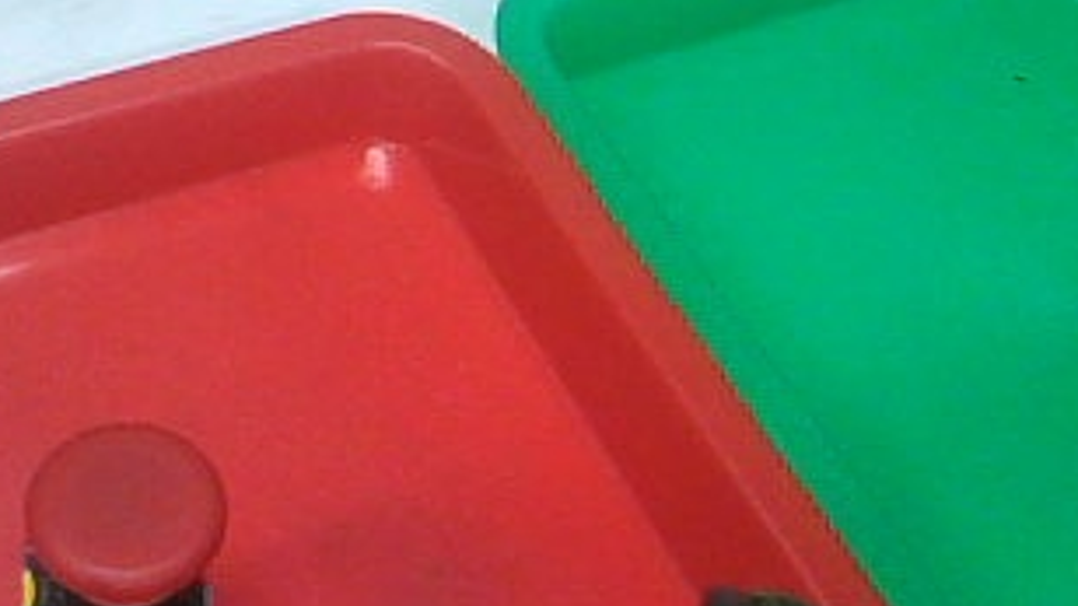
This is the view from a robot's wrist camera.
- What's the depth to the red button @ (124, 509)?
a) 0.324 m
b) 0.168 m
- a
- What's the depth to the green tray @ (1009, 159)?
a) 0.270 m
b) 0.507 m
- b
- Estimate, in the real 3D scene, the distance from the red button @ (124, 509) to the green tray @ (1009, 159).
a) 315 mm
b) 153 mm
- a
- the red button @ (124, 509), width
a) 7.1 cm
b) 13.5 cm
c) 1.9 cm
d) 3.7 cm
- d
